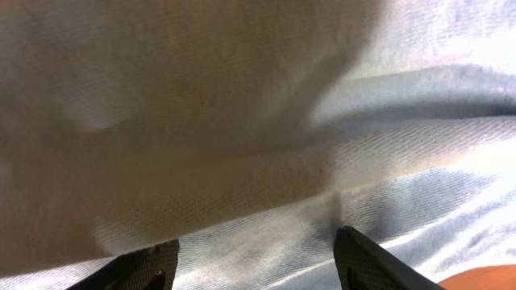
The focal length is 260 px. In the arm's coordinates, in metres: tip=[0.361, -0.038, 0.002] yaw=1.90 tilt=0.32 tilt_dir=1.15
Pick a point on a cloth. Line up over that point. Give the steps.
Cloth: pixel (307, 116)
Where the gripper would land: (255, 239)
Offset right in the picture ≈ 0.017 m
Offset up in the picture ≈ 0.046 m
Picture right, in the arm's axes = (cos(yaw), sin(yaw)) = (cos(1.90), sin(1.90)) = (-0.323, 0.946)
Picture up, in the arm's axes = (-sin(yaw), cos(yaw)) = (-0.946, -0.323)
Move = offset right * picture right + offset up * picture up = 0.017 * (-0.323, 0.946) + 0.046 * (-0.946, -0.323) = (-0.049, 0.001) m
New position = tip + move = (0.361, -0.038) + (-0.049, 0.001) = (0.312, -0.037) m
Length of the move = sqrt((-0.049)^2 + 0.001^2) = 0.049 m
Lined up before moving (within 0.02 m)? 0.049 >= 0.02, so no
